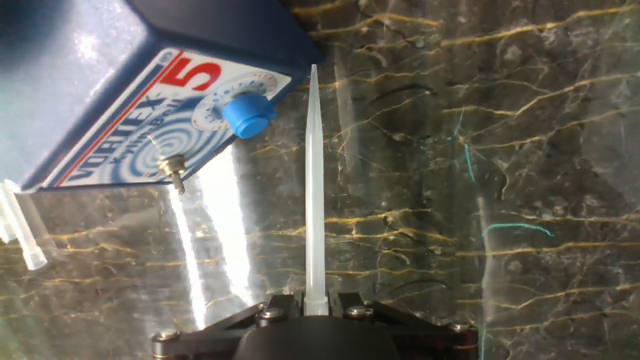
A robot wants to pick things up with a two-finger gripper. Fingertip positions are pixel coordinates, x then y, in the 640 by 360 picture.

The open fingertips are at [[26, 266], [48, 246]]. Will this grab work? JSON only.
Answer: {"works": true}

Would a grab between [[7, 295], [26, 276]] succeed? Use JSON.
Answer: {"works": false, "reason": "misses"}

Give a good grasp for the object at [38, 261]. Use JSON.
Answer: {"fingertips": [[22, 257], [42, 244]]}

